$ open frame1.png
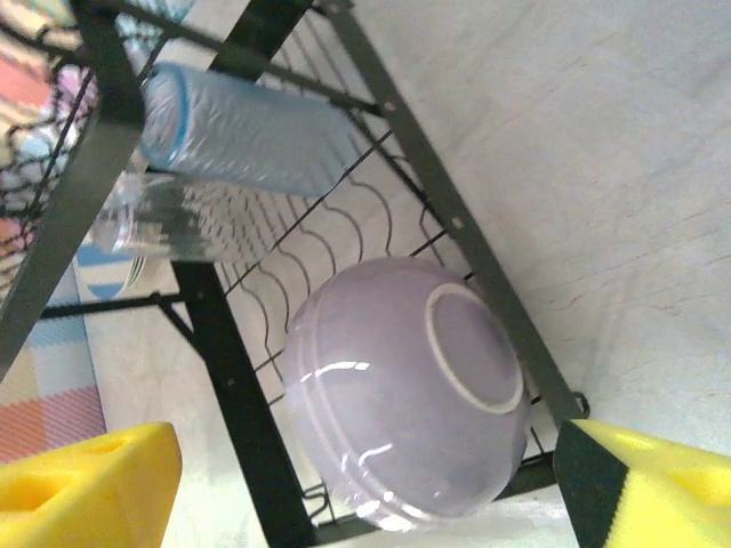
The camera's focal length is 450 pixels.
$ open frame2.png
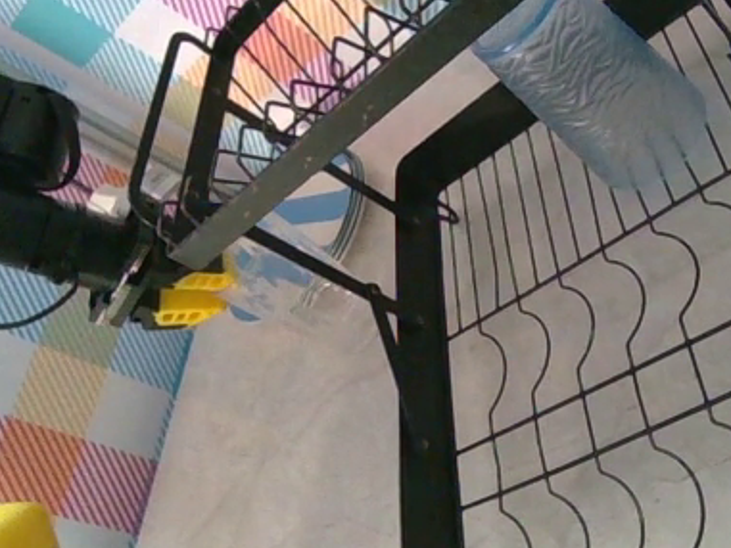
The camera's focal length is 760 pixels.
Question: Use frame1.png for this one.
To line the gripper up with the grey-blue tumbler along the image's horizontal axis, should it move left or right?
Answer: left

